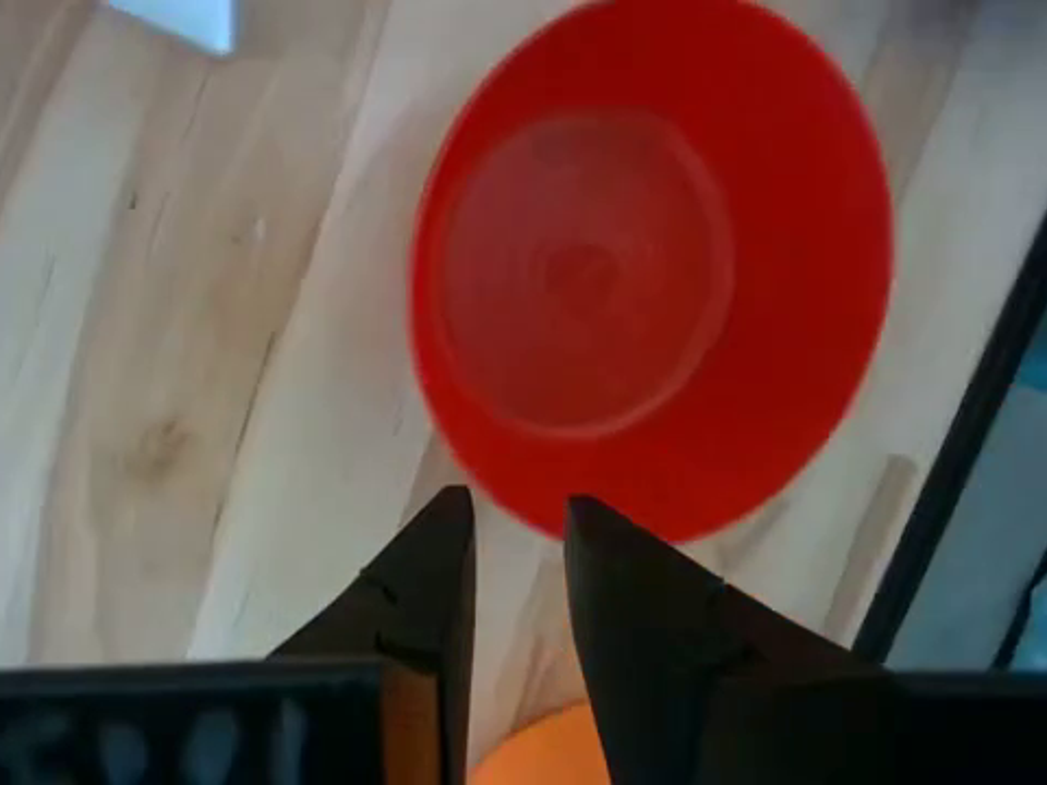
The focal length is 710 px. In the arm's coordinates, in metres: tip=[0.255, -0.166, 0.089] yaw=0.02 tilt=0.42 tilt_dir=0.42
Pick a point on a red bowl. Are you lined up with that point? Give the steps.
Red bowl: pixel (648, 264)
Where the gripper would land: (388, 419)
Offset right in the picture ≈ 0.070 m
Offset up in the picture ≈ 0.039 m
Picture right, in the arm's axes = (cos(yaw), sin(yaw)) = (cos(0.02), sin(0.02)) = (1.000, 0.020)
Picture up, in the arm's axes = (-sin(yaw), cos(yaw)) = (-0.020, 1.000)
Move = offset right × picture right + offset up × picture up = 0.070 × (1.000, 0.020) + 0.039 × (-0.020, 1.000) = (0.069, 0.040) m
New position = tip + move = (0.255, -0.166) + (0.069, 0.040) = (0.324, -0.126) m
Length of the move = √(0.069² + 0.040²) = 0.080 m
Lined up (within 0.02 m)? 0.080 ≥ 0.02, so no
